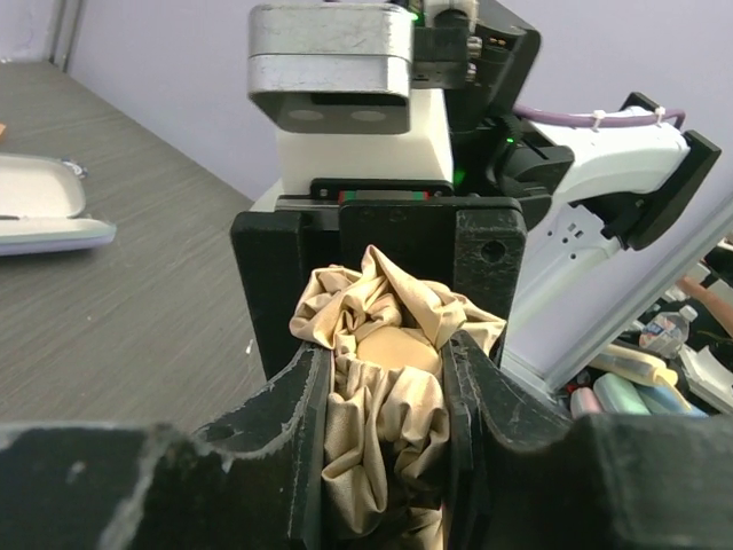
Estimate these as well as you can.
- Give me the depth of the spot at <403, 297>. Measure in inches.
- The spot at <403, 297> is at a depth of 5.3 in.
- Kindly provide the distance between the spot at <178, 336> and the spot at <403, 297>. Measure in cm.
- A straight line from the spot at <178, 336> to the spot at <403, 297> would be 47.0 cm long.
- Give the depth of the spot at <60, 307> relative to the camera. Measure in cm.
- The spot at <60, 307> has a depth from the camera of 50.6 cm.
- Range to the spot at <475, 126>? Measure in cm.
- From the viewpoint of this photo, the spot at <475, 126> is 23.4 cm away.
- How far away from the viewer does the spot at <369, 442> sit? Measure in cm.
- In this image, the depth of the spot at <369, 442> is roughly 10.5 cm.
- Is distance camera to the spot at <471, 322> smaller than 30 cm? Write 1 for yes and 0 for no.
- 1
